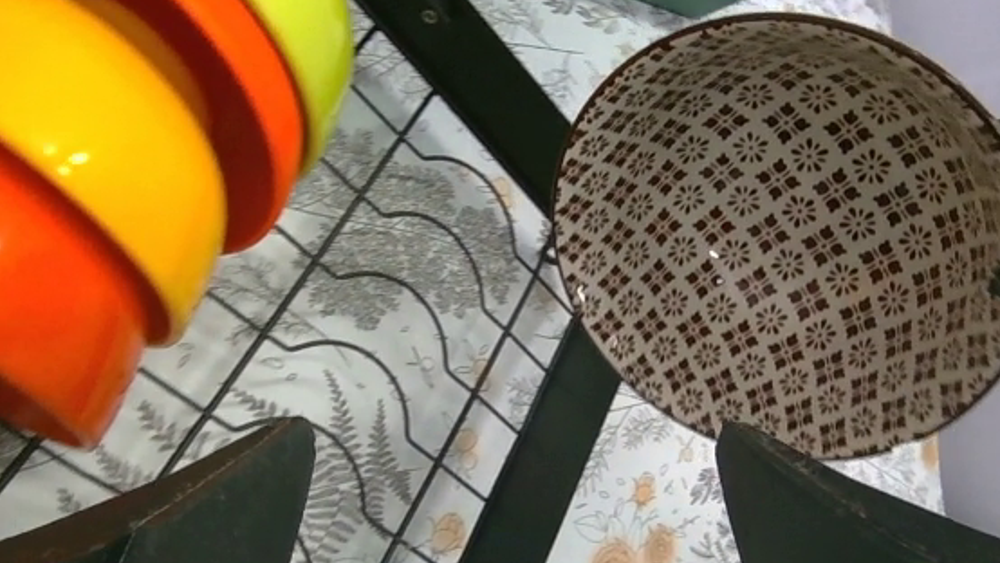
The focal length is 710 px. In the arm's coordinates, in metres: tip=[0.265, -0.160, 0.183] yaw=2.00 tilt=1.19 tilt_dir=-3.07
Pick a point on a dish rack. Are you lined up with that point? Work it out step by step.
Dish rack: pixel (419, 24)
Spot straight below the gripper: (233, 453)
Error right in the picture ≈ 0.044 m
Error up in the picture ≈ 0.177 m
Picture right, in the arm's axes = (cos(yaw), sin(yaw)) = (cos(2.00), sin(2.00)) = (-0.416, 0.909)
Picture up, in the arm's axes = (-sin(yaw), cos(yaw)) = (-0.909, -0.416)
Move = error right × picture right + error up × picture up = 0.044 × (-0.416, 0.909) + 0.177 × (-0.909, -0.416) = (-0.179, -0.034) m
New position = tip + move = (0.265, -0.160) + (-0.179, -0.034) = (0.086, -0.194) m
Length of the move = √((-0.179)² + (-0.034)²) = 0.182 m
Lined up (within 0.02 m)? 0.182 ≥ 0.02, so no
